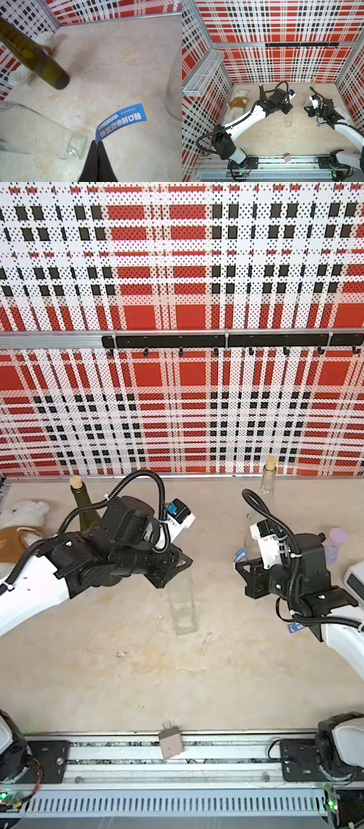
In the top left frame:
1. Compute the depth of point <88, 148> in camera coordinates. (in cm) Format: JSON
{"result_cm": 26.5}
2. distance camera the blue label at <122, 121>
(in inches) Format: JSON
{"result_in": 3.9}
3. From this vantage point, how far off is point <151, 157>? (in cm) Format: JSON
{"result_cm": 20.3}
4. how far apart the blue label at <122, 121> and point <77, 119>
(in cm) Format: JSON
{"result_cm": 23.8}
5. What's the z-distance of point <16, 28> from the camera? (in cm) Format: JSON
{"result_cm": 26.6}
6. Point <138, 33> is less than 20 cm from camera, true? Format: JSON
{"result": false}
